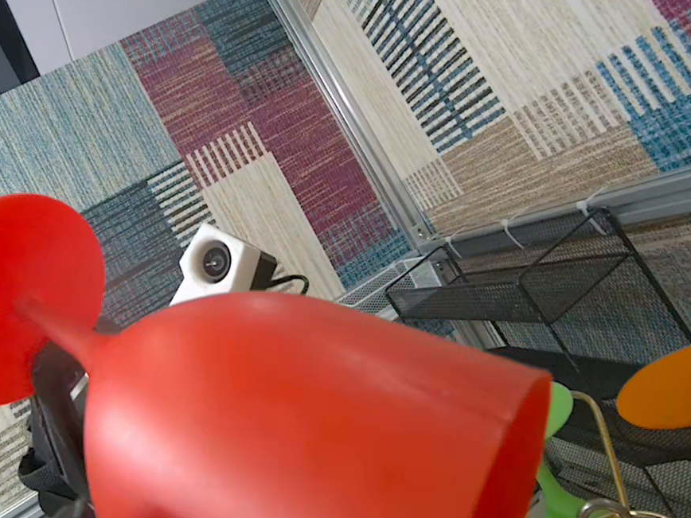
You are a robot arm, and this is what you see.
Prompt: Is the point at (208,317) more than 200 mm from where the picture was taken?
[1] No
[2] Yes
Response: [1]

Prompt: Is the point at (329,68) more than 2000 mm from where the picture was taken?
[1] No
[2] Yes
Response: [1]

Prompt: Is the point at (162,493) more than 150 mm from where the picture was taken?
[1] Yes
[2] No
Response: [2]

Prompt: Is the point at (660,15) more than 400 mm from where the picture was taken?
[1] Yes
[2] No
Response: [1]

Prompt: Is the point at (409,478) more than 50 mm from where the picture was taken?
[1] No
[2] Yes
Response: [2]

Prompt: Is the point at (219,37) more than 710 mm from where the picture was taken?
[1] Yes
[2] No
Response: [1]

